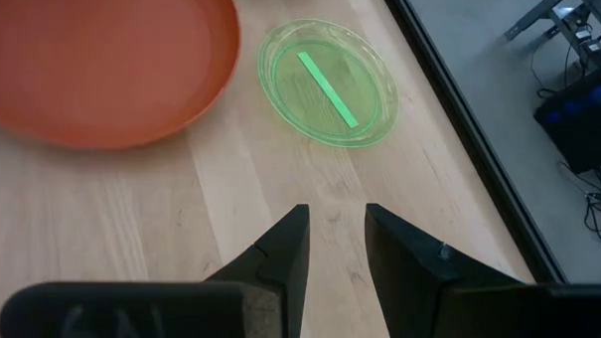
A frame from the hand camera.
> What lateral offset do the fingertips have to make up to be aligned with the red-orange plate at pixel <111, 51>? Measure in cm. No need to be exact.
left: 17 cm
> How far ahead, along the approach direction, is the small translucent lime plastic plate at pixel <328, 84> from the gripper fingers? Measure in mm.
about 250 mm
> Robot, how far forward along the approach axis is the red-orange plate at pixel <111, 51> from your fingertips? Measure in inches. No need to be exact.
about 7 in
